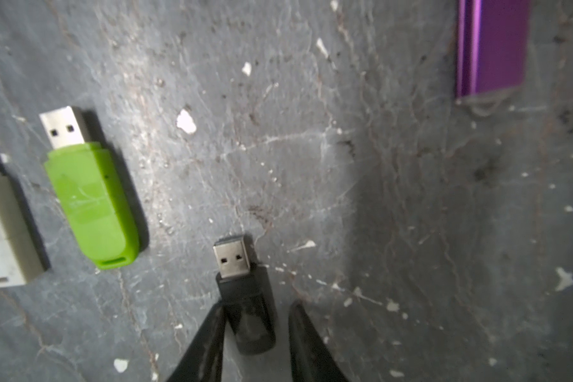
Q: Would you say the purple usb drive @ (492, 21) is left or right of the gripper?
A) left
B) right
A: B
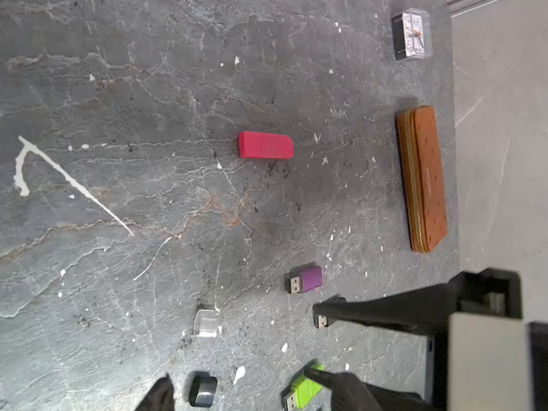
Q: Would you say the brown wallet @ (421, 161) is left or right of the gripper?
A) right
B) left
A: A
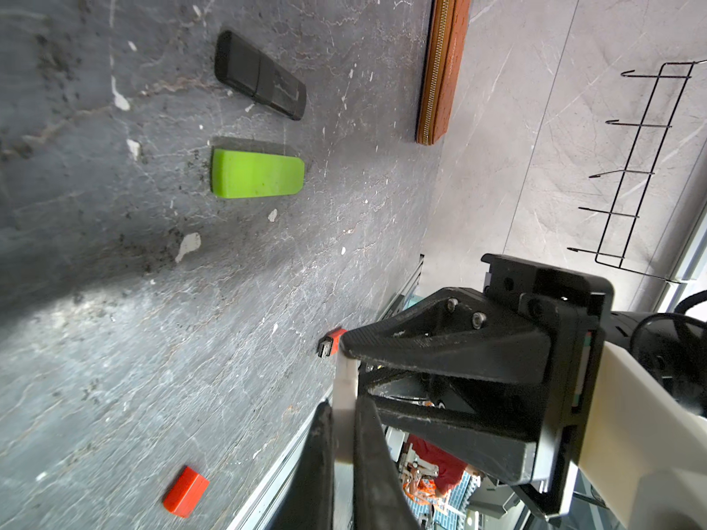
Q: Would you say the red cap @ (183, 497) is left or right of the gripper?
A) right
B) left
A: B
